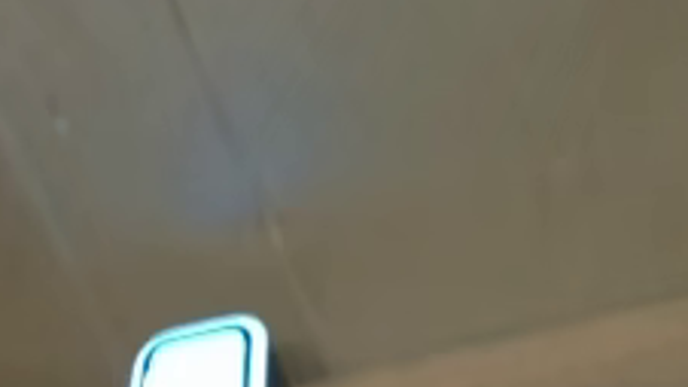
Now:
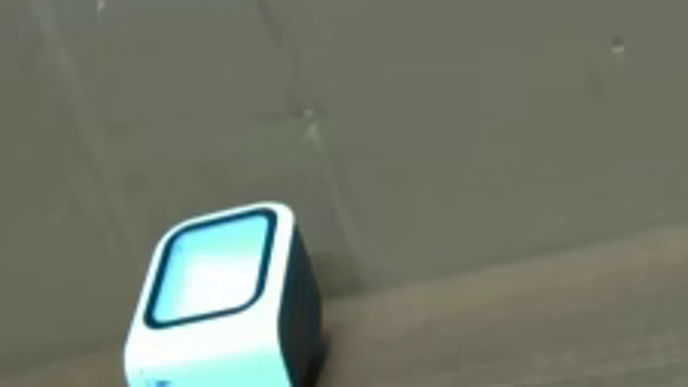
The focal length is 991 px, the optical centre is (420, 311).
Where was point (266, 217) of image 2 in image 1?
[241, 335]
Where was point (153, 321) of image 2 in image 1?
out of view
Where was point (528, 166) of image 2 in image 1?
[479, 264]
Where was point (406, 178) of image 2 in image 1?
[365, 276]
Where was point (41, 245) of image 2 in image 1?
[11, 340]
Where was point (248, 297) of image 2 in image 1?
out of view
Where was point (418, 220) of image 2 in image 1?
[378, 313]
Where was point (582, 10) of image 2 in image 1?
[528, 131]
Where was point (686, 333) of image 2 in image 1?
out of view
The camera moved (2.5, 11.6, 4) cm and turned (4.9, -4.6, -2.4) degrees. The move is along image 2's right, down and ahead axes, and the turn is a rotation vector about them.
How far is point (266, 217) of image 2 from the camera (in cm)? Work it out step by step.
Match in image 1: (241, 335)
Lens distortion: small
Without the rotation = (241, 335) rotated by (-4.9, 4.6, 2.4) degrees = (319, 414)
Parallax in y = 414 − 217 = 197 px
Pixels from centre = 414 − 311 = 103 px
Depth = (focal length × move down − pixels from centre × move ahead) ÷ parallax = (991 × 11.6 − 103 × 4) ÷ 197 = (11495.6 − 412) ÷ 197 = 11083.6 ÷ 197 = 56.3 cm
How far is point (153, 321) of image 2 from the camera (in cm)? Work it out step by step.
Match in image 1: out of view, so can't triangulate
Depth ≈ 53.3 cm
